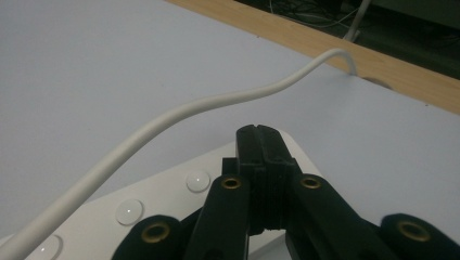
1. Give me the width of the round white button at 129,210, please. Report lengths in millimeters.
Roughly 15 mm.
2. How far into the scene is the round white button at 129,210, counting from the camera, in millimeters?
Roughly 134 mm.
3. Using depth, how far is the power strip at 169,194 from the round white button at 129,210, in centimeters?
Roughly 2.4 cm.
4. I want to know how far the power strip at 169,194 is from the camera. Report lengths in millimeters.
Roughly 142 mm.
